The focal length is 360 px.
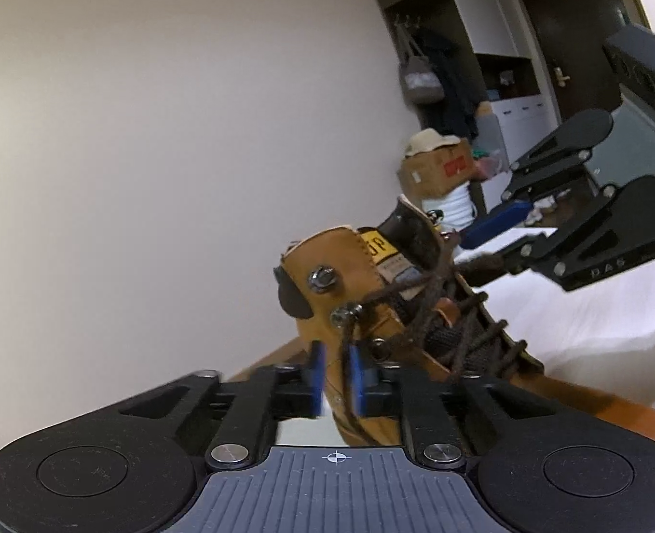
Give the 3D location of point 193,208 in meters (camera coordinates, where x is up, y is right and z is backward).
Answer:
(0.274, -0.640, -1.610)

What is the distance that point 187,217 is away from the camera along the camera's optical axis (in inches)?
62.73

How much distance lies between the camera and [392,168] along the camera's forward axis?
7.701 ft

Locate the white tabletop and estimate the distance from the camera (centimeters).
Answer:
(600,329), 30.1 centimeters

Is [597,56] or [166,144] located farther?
[597,56]

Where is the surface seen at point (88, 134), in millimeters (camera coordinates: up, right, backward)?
(588, -1085, -1279)

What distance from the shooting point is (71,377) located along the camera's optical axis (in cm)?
128.5

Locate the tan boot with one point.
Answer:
[335,281]

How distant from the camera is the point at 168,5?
4.591 feet

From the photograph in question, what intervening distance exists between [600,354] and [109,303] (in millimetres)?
1687

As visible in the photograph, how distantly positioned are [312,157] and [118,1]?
1464 mm

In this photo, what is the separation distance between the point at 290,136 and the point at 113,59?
42.27 inches

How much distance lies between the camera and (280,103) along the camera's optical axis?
6.063 feet

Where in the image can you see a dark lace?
(347, 377)

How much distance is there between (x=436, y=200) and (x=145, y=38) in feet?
6.432

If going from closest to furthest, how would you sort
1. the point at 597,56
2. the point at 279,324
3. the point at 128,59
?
the point at 128,59, the point at 279,324, the point at 597,56

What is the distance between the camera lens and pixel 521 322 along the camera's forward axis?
38.7 cm

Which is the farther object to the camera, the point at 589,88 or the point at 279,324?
the point at 589,88

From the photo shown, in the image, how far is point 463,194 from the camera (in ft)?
7.339

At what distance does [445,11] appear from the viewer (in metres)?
2.323
